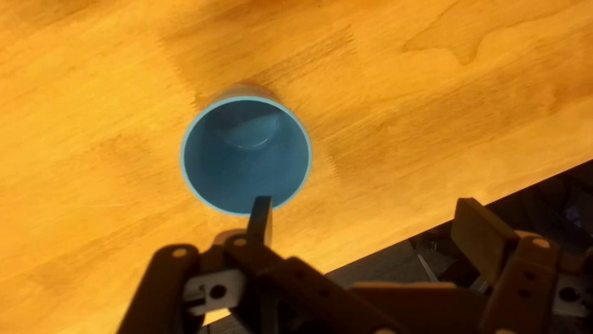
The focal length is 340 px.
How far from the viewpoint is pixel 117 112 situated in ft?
0.847

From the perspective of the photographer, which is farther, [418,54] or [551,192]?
[551,192]

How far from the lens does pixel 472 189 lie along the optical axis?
13.43 inches

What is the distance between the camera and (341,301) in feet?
0.263

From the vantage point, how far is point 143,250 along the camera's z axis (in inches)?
12.44

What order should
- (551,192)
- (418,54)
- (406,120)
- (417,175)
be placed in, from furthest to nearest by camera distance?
(551,192) > (417,175) > (406,120) > (418,54)

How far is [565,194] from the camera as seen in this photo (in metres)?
1.244

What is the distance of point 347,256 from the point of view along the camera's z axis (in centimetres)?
35.6

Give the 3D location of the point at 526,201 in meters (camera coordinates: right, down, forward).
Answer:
(0.747, 0.106, 1.115)

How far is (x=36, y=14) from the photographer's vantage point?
0.223 metres

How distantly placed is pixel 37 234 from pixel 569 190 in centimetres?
154.0

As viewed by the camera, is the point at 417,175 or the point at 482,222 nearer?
the point at 482,222

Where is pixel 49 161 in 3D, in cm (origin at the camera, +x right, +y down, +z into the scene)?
(-19.5, -0.6, 26.7)

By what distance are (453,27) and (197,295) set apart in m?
0.267

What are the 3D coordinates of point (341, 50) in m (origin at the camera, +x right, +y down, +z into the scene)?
(0.034, -0.092, 0.262)

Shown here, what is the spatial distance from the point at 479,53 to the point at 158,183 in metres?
0.288

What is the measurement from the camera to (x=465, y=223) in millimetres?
151

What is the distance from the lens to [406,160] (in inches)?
12.38

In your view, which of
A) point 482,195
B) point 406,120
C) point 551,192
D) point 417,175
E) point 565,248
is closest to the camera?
point 406,120

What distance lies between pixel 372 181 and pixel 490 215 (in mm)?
184

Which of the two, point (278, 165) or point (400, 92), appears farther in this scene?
point (400, 92)

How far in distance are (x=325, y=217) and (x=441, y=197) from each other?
118mm

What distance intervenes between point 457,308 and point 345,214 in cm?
24.4
